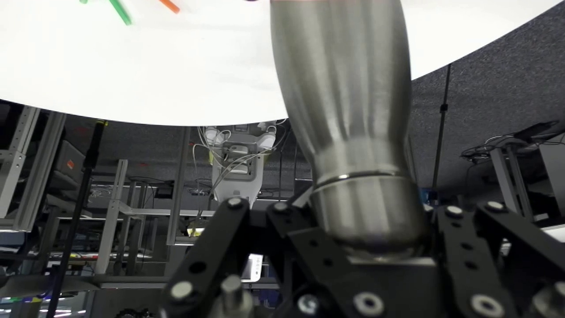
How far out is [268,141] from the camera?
9.393ft

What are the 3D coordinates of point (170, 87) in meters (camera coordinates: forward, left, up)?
(0.612, 0.213, 0.139)

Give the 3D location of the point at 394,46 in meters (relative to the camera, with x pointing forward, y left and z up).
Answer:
(0.128, -0.044, 0.045)

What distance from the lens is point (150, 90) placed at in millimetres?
626

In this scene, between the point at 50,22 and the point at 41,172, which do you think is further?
the point at 41,172

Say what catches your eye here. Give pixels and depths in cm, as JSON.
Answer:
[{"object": "bottle", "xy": [342, 79], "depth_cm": 12.3}]

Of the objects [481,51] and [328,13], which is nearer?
[328,13]

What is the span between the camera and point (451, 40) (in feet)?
1.541

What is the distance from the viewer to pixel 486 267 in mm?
86

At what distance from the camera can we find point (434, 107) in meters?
2.399

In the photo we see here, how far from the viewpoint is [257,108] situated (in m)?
0.684

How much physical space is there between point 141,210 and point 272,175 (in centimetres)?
202.0

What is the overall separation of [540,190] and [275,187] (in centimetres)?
316.0

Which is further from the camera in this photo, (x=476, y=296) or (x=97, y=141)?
(x=97, y=141)

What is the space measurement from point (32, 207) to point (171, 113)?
1082mm

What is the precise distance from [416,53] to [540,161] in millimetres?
3716

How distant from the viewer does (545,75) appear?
1907mm

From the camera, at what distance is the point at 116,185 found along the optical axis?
4.165 m
